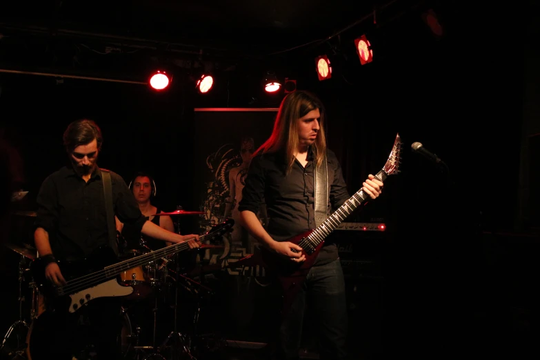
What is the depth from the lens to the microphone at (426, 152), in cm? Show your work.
Edge pixels: (410, 145), (442, 160)
Real span parallel to the image plane ≈ 22.0 cm
Span in the image = sqrt((442 - 410)^2 + (160 - 145)^2) = 35 px
Focal length ≈ 480 px
Distance from the camera = focal length * real span / span in the image = 480 * 22.0 / 35 = 301.7 cm
